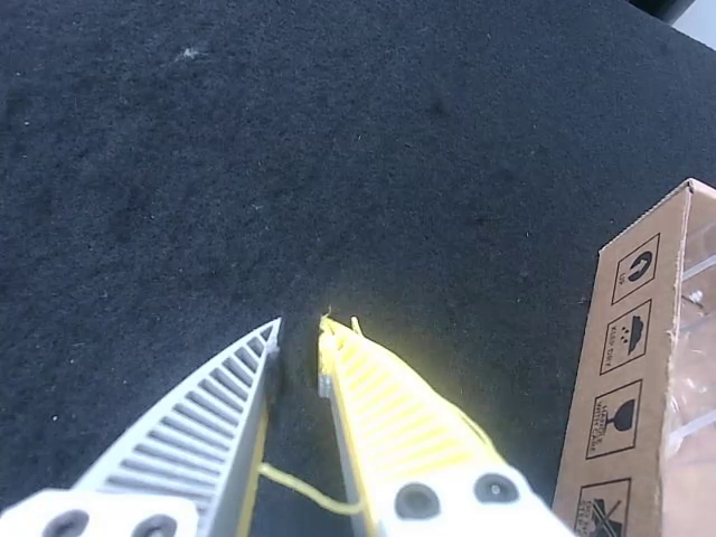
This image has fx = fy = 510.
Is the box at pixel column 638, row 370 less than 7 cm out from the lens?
No.
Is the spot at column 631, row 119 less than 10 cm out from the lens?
No.
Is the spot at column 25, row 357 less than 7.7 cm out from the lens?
No.
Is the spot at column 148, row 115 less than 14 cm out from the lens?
No.
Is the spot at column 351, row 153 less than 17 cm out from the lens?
No.
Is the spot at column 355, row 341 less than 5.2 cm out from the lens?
No.
